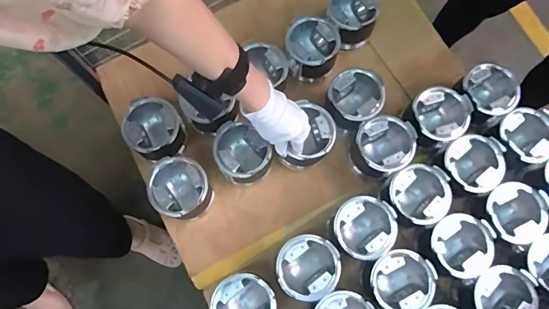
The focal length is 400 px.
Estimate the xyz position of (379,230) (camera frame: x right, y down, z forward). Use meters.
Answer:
(0.175, 0.127, 0.664)

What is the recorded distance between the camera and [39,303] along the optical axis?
3.831 feet

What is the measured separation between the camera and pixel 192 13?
1.353ft

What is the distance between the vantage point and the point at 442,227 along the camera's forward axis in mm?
639

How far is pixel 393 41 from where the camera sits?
862 mm

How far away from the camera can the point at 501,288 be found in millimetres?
660

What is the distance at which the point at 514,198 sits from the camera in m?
0.66

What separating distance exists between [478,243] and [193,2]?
57.7 centimetres

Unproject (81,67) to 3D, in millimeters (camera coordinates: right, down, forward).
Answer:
(-365, -164, 747)

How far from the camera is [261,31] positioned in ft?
2.90

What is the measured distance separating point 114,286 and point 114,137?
1.677ft

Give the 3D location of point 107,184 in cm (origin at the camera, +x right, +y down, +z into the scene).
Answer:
(-57.6, 10.2, 136.1)

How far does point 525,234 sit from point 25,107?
1.46 m

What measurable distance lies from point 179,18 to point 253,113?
0.17 metres

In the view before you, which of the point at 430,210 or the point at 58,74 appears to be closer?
the point at 430,210

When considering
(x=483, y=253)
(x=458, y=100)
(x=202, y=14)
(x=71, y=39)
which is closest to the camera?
(x=71, y=39)

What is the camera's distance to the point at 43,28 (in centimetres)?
30.0

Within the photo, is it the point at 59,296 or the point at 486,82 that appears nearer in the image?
the point at 486,82

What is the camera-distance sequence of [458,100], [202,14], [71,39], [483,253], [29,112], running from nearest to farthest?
[71,39], [202,14], [483,253], [458,100], [29,112]

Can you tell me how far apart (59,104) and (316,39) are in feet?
3.38

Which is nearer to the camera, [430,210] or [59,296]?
[430,210]

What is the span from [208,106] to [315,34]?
32.6 cm

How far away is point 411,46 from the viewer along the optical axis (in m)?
0.85
